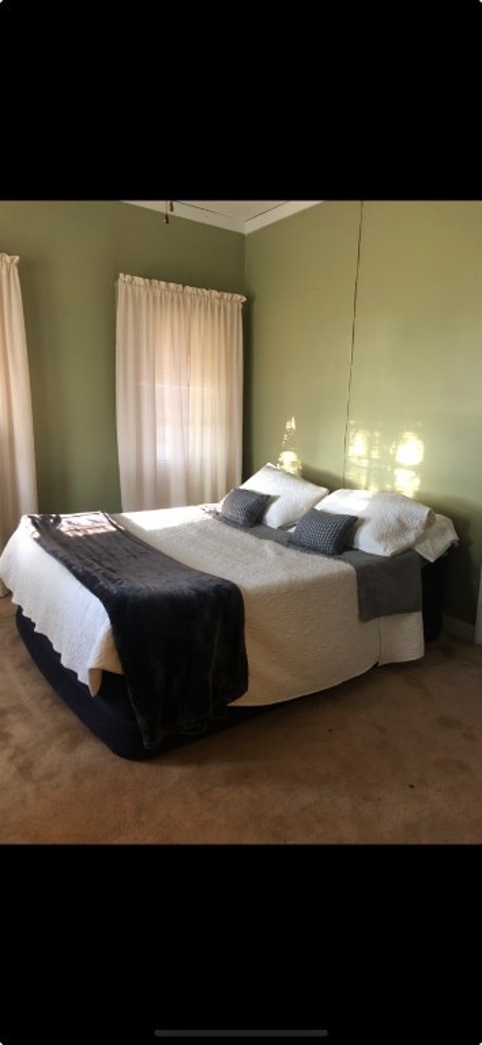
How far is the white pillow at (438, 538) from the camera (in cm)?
267.4
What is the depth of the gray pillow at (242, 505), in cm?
321.5
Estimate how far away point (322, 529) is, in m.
2.66
